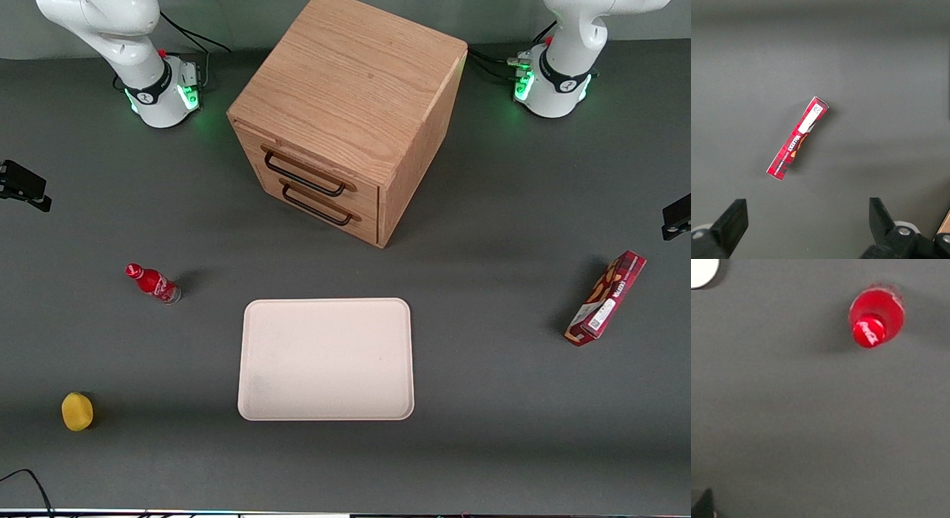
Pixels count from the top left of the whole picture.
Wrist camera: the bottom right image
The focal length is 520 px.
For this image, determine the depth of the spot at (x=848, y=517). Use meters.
0.690 m

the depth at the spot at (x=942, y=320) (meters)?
0.595 m

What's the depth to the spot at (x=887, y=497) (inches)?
26.5 in

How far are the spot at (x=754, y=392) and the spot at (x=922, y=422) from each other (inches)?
8.3 in

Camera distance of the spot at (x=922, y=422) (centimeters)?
63.6 cm

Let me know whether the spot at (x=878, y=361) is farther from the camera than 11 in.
yes

